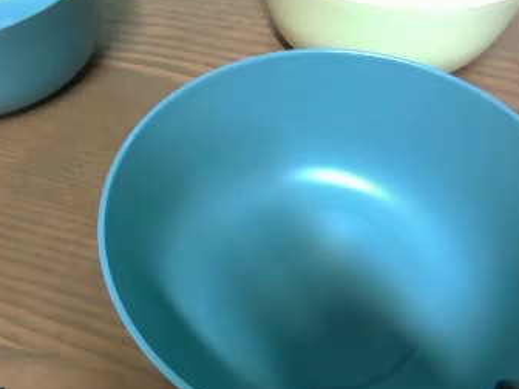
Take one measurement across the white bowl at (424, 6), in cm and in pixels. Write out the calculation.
Physical size ≈ 13.0 cm
Edge pixels: (271, 12), (515, 12)
Size in the image = 515 - 271 = 244 px
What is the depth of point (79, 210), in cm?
25.1
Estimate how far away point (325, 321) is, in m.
0.21
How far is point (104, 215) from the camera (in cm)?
16.8
